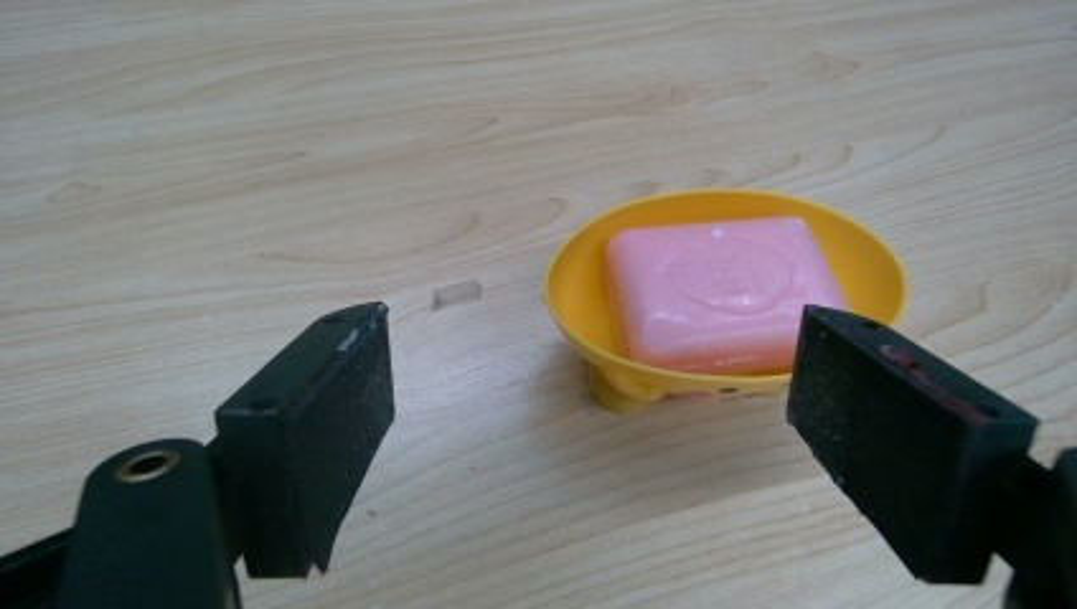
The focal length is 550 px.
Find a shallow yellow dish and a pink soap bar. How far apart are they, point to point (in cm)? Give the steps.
Shallow yellow dish: pixel (631, 384), depth: about 18.1 cm
Pink soap bar: pixel (715, 282), depth: about 18.5 cm
Difference across the image: about 4.4 cm
Depth difference = 18.5 - 18.1 = 0.4 cm
Distance = sqrt(difference across the image^2 + depth difference^2) = sqrt(4.4^2 + 0.4^2) = 4.4 cm
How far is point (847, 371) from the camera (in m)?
0.083
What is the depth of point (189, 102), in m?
0.285
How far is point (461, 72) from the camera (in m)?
0.311
